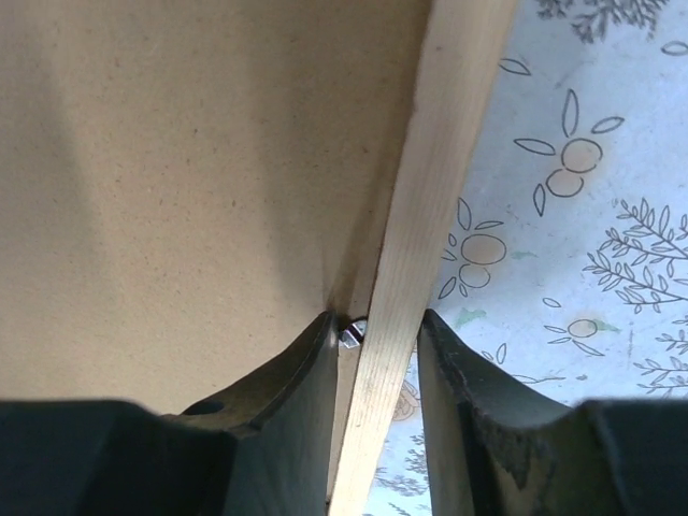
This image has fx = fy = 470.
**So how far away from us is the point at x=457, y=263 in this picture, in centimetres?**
About 13.7 cm

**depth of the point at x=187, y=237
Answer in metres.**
About 0.144 m

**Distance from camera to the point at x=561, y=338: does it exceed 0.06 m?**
Yes

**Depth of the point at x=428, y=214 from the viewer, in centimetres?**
About 12.0 cm

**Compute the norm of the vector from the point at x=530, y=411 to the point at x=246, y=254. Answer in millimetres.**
About 98 mm

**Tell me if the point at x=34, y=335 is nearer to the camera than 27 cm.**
Yes

